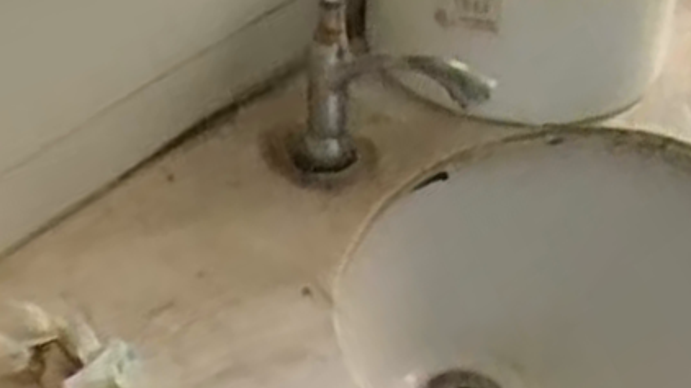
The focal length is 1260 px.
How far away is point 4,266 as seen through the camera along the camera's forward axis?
83.5 cm

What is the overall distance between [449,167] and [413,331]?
0.437ft

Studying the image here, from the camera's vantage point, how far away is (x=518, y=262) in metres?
1.000

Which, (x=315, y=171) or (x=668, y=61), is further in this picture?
(x=668, y=61)

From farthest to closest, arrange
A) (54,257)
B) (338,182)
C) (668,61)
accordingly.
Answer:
(668,61), (338,182), (54,257)

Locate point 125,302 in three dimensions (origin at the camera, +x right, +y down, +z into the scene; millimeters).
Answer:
(-140, 69, 824)

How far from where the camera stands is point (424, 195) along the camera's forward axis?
99.9 centimetres

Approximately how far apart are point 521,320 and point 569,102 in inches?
7.14

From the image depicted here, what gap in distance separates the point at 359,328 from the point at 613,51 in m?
0.304

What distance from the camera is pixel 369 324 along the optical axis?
0.994m

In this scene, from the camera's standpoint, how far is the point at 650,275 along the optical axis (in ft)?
3.185

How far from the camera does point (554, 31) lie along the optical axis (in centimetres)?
98.0

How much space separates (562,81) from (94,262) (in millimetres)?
399

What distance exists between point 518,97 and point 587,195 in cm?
9.7

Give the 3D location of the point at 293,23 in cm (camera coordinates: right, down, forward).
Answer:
(-4.3, -14.1, 104.9)

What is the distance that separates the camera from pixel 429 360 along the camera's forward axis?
39.43 inches

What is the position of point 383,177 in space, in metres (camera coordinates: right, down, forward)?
(0.028, -0.012, 0.930)

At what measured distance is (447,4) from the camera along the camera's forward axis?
37.89 inches

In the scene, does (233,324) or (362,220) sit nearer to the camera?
(233,324)

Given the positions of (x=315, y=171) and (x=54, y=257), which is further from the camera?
(x=315, y=171)

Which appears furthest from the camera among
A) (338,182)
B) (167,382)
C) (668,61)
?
(668,61)

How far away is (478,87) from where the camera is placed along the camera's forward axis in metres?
0.853

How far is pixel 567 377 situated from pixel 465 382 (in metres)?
0.079
